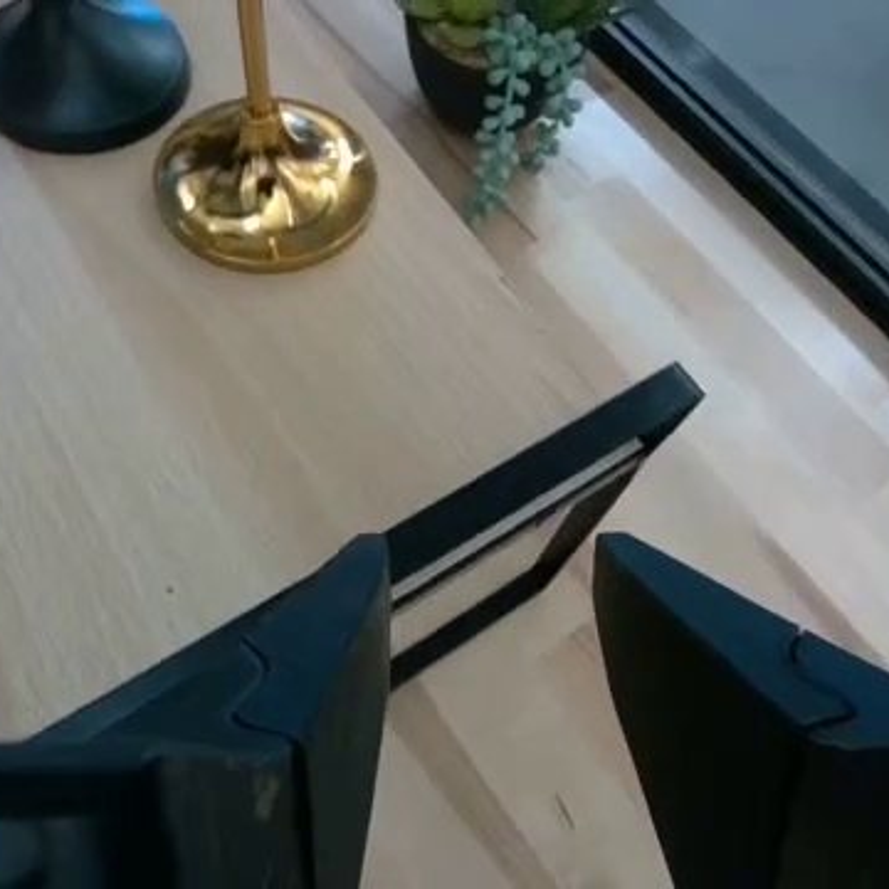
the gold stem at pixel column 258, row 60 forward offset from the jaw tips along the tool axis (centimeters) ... 13
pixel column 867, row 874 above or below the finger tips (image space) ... below
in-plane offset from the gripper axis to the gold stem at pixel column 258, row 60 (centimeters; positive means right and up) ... -6, 7
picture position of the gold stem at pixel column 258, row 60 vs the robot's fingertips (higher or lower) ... higher
